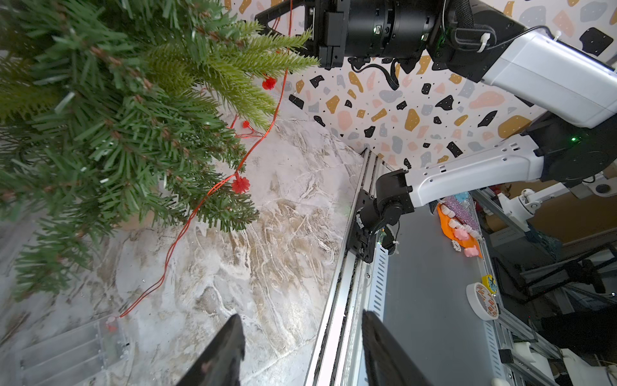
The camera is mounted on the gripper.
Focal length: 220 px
1. Which way must you shift to be aligned with the tree: left or right?
(a) left
(b) right
a
2. 150 millimeters forward along the gripper axis — would that still leave it short of the tree?
(a) Yes
(b) No
b
3. Vertical offset of the tree w.r.t. gripper axis, end-effector frame.
(a) 92 millimeters down
(b) 92 millimeters up
b
